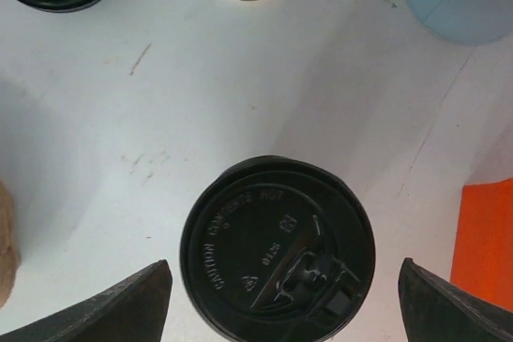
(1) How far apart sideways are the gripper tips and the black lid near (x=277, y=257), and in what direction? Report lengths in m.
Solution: Left by 0.003 m.
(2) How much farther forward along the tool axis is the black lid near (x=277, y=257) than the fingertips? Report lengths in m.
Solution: Approx. 0.020 m.
